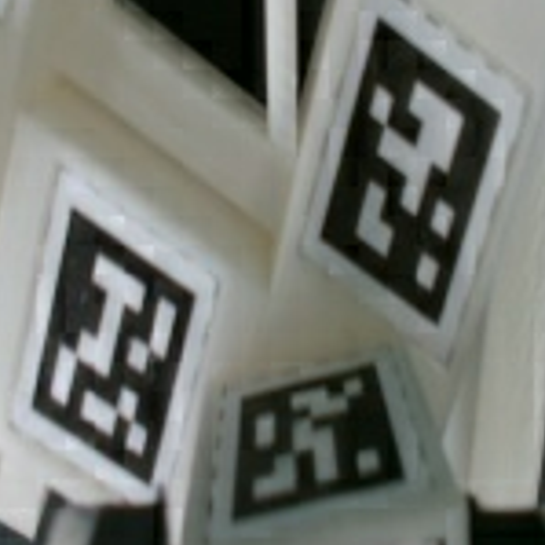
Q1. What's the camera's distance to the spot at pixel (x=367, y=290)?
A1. 86 mm

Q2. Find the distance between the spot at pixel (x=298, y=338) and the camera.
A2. 87 mm

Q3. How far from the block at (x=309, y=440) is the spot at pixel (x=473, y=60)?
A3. 38 mm

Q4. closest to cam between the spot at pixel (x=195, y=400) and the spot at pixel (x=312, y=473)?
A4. the spot at pixel (x=312, y=473)

